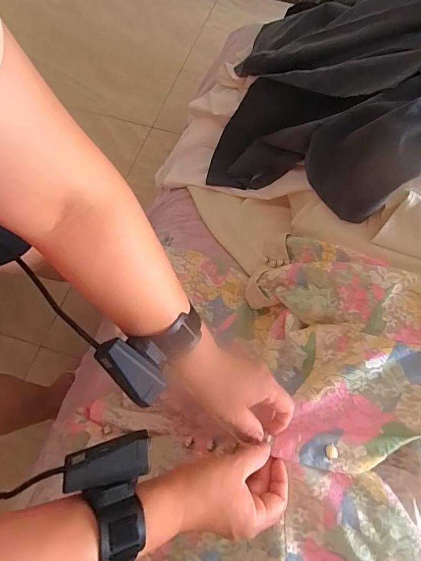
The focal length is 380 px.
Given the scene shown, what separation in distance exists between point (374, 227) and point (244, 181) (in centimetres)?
28.1

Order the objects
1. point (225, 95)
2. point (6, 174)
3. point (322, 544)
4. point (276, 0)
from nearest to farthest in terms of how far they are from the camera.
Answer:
point (6, 174)
point (322, 544)
point (225, 95)
point (276, 0)

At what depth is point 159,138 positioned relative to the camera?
1337 mm

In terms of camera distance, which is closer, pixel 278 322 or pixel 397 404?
pixel 397 404

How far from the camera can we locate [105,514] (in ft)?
1.182

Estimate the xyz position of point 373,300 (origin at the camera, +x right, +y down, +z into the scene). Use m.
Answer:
(0.219, 0.024, 0.483)

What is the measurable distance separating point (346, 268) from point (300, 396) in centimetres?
17.7

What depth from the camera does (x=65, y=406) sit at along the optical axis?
768 millimetres

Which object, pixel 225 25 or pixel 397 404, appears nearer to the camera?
pixel 397 404

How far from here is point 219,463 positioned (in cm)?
40.6

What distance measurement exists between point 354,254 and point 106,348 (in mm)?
334

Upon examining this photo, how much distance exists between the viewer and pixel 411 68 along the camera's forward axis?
0.437 m

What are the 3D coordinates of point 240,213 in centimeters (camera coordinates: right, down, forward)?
(5.8, -12.8, 68.0)

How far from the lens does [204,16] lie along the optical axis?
149.7 cm

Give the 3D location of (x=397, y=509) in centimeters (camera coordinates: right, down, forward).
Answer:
(20.4, 24.2, 41.9)

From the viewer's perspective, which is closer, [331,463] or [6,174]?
[6,174]

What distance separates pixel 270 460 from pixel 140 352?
7.86 inches

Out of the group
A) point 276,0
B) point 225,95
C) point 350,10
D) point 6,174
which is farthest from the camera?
point 276,0

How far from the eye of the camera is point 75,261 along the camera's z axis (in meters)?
0.333

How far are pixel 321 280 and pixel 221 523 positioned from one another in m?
0.300

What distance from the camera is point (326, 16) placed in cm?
59.9

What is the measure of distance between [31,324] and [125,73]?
0.973m

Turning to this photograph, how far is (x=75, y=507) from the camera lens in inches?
14.32
